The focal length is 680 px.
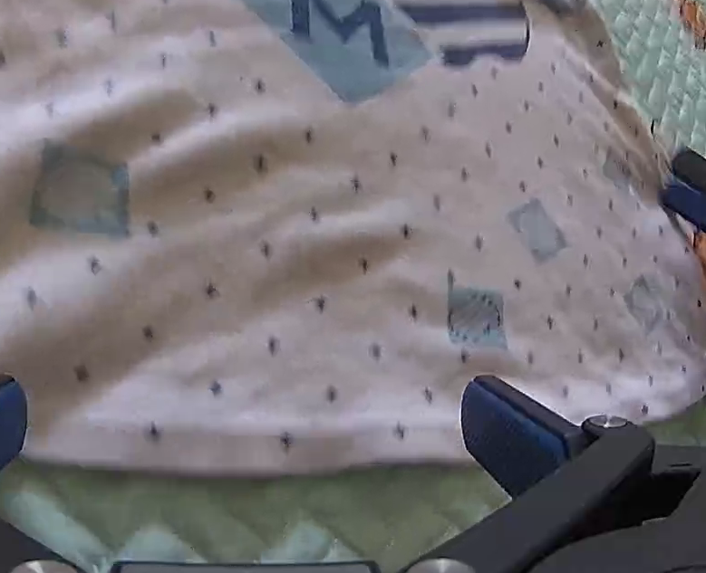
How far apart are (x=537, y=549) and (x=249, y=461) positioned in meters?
0.12

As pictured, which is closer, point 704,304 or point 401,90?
point 401,90

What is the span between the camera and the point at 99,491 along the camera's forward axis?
15.3 centimetres

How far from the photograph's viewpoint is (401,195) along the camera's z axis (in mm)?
240

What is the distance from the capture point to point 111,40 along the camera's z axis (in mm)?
192

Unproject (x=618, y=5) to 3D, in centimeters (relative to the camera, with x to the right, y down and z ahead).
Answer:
(20.6, -20.1, 44.9)

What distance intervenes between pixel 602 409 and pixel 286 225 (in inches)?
6.15

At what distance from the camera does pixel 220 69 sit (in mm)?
212

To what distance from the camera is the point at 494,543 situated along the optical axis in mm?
72

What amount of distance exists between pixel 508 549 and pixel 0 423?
9.5 centimetres

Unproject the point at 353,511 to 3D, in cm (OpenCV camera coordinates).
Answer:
(0.1, 6.6, 19.2)

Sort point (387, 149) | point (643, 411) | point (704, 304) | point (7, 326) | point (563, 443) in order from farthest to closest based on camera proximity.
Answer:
point (704, 304), point (643, 411), point (387, 149), point (7, 326), point (563, 443)

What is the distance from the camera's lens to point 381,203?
234mm

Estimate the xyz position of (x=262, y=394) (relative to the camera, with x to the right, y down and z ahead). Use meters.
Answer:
(-0.025, 0.030, 0.186)

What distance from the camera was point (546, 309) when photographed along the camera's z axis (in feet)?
0.88

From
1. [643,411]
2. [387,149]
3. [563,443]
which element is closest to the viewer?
[563,443]

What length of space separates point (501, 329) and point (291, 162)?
9.9cm

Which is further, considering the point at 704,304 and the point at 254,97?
the point at 704,304

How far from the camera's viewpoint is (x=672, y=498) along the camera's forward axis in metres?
0.09

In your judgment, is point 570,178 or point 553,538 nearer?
point 553,538

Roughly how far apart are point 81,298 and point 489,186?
0.558 ft

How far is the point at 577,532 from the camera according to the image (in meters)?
0.08

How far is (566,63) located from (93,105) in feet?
0.86
